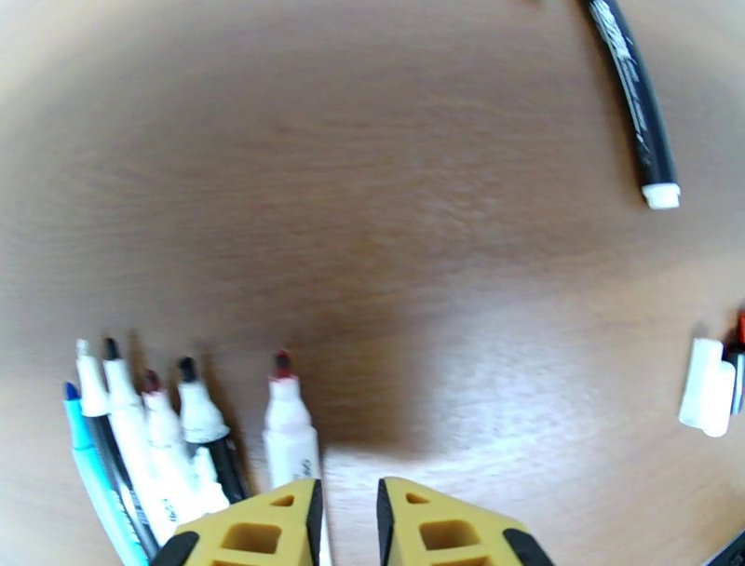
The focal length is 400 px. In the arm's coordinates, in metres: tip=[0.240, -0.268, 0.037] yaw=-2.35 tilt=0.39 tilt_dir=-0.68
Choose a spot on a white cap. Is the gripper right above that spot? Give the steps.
White cap: pixel (663, 195)
Spot straight below the gripper: (364, 438)
Gap right in the image ≈ 0.102 m
Gap up in the image ≈ 0.081 m
Image right, in the arm's axes = (cos(yaw), sin(yaw)) = (cos(-2.35), sin(-2.35)) = (-0.703, -0.711)
Image up, in the arm's axes = (-sin(yaw), cos(yaw)) = (0.711, -0.703)
Move = gap right × image right + gap up × image up = 0.102 × (-0.703, -0.711) + 0.081 × (0.711, -0.703) = (-0.014, -0.129) m
Target = tip + move = (0.240, -0.268) + (-0.014, -0.129) = (0.226, -0.397) m
Length of the move = √((-0.014)² + (-0.129)²) = 0.130 m
Lined up (within 0.02 m)? 0.130 ≥ 0.02, so no
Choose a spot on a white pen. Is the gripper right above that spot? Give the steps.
White pen: pixel (128, 411)
Spot straight below the gripper: (364, 438)
Gap right in the image ≈ -0.078 m
Gap up in the image ≈ 0.008 m
Image right, in the arm's axes = (cos(yaw), sin(yaw)) = (cos(-2.35), sin(-2.35)) = (-0.703, -0.711)
Image up, in the arm's axes = (-sin(yaw), cos(yaw)) = (0.711, -0.703)
Move = gap right × image right + gap up × image up = -0.078 × (-0.703, -0.711) + 0.008 × (0.711, -0.703) = (0.061, 0.050) m
Target = tip + move = (0.240, -0.268) + (0.061, 0.050) = (0.301, -0.218) m
Length of the move = √(0.061² + 0.050²) = 0.079 m
Lined up (within 0.02 m)? 0.079 ≥ 0.02, so no
